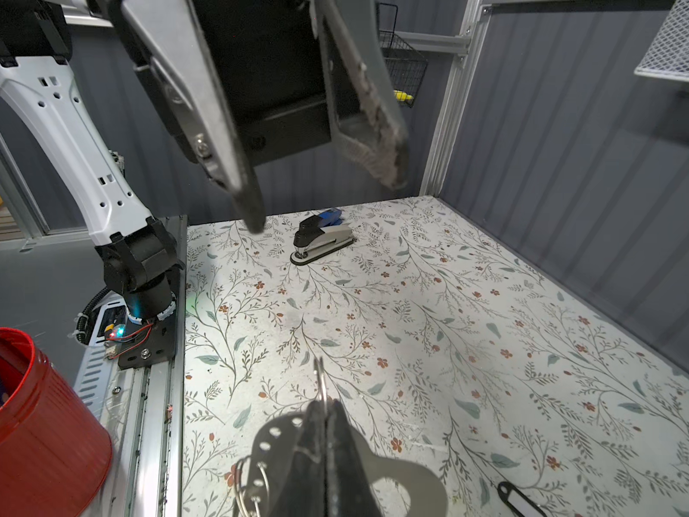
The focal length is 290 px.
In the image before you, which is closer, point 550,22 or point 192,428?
point 192,428

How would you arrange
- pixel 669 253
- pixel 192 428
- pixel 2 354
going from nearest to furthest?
1. pixel 2 354
2. pixel 192 428
3. pixel 669 253

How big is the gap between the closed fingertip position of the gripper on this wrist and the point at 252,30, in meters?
0.134

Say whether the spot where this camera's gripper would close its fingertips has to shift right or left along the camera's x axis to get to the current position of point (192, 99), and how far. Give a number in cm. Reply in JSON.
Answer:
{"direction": "left", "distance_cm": 3.4}

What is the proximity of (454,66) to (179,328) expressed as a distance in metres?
0.867

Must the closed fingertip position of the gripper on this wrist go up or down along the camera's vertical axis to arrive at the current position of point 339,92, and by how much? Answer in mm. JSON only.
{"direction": "up", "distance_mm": 112}

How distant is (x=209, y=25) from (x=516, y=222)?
78.9 cm

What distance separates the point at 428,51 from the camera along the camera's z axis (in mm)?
713

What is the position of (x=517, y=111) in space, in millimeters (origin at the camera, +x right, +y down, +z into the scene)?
(397, -317, 686)

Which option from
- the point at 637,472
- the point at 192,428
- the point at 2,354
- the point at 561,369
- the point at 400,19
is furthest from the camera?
the point at 400,19

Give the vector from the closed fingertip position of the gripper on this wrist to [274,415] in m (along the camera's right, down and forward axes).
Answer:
(-0.081, 0.134, 0.266)

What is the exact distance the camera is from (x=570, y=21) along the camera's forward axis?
1.859 ft

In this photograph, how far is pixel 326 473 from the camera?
0.214 feet

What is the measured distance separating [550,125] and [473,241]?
0.884 ft

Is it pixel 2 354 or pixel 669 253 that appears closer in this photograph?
pixel 2 354

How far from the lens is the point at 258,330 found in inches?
18.05

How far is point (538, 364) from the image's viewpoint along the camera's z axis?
0.467m

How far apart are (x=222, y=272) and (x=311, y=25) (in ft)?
1.669

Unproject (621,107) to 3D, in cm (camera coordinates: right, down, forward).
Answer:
(47.5, -24.4, 52.4)

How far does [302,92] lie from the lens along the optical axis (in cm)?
13.2

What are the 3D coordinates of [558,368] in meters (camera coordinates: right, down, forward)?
(0.324, 0.156, 0.465)

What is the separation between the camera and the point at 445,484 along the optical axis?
1.076 ft

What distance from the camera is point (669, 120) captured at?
0.477 meters

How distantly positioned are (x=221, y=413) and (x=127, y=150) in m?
0.554

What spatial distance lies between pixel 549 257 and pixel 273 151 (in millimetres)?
732

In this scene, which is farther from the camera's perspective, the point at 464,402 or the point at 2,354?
the point at 464,402

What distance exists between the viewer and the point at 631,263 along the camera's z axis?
1.799ft
